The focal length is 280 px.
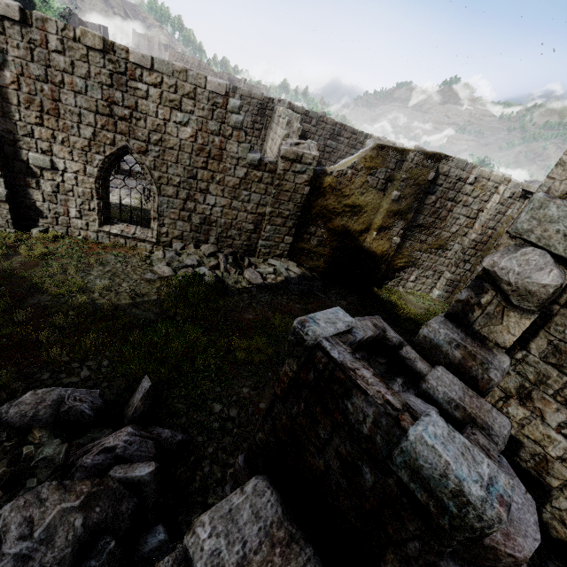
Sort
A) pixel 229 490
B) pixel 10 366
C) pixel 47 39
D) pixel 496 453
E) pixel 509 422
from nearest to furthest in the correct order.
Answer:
pixel 496 453
pixel 509 422
pixel 229 490
pixel 10 366
pixel 47 39

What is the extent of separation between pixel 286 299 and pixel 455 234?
884 cm

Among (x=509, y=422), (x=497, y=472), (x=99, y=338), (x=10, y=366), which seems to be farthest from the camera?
(x=99, y=338)

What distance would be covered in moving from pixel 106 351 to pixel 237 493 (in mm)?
6112

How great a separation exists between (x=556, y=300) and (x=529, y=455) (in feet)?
10.2

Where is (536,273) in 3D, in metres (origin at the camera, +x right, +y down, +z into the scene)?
(2.27, -0.09, 2.54)

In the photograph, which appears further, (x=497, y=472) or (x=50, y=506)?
(x=50, y=506)

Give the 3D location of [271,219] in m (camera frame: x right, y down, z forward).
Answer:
(-0.48, -2.56, 11.30)

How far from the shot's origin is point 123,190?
16.9 metres

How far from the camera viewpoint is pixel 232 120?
9.41 meters

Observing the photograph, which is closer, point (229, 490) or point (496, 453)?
point (496, 453)

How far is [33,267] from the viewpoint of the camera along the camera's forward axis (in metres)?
8.73

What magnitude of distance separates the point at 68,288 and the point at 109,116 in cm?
557

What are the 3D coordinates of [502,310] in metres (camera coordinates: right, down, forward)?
(2.24, 0.28, 2.90)

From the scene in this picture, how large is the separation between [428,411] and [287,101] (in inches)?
696

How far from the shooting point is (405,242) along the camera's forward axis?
13156mm

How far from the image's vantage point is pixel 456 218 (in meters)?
12.8

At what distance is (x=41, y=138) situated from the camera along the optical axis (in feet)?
29.7

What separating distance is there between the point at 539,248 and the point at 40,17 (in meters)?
12.3

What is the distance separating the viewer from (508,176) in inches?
477

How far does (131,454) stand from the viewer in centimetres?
433

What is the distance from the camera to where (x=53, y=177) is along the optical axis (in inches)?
381

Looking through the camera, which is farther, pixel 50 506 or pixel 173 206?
pixel 173 206
